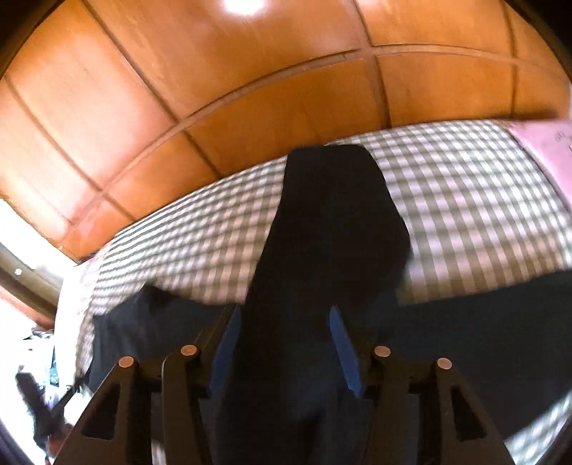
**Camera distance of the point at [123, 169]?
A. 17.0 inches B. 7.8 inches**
A. 17.0 inches

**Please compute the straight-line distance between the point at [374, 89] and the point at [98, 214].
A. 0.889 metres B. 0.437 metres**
A. 0.889 metres

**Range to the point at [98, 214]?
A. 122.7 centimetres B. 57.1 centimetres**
B. 57.1 centimetres

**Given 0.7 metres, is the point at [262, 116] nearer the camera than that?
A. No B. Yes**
B. Yes

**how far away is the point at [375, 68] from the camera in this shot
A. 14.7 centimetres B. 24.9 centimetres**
B. 24.9 centimetres

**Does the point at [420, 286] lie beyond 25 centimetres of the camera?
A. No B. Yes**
A. No

